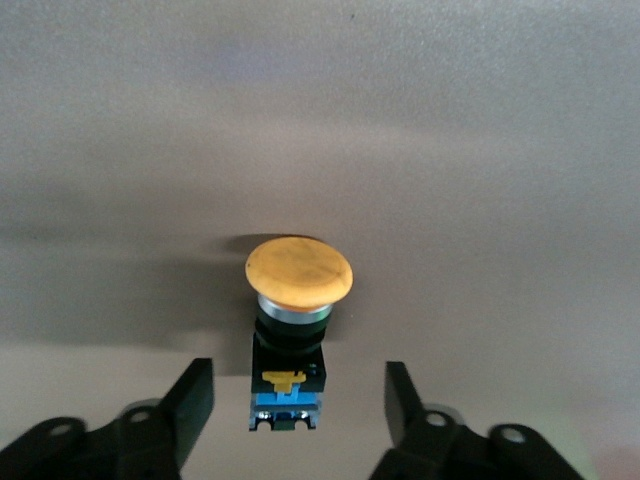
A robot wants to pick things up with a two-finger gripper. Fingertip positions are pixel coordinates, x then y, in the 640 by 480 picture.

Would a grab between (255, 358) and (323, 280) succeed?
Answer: No

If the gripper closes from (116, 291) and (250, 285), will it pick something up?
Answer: No

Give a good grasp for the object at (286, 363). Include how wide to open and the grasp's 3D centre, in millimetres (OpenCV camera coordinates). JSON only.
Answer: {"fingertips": [[226, 322], [346, 320]], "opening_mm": 50, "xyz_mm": [-15, 33, 163]}

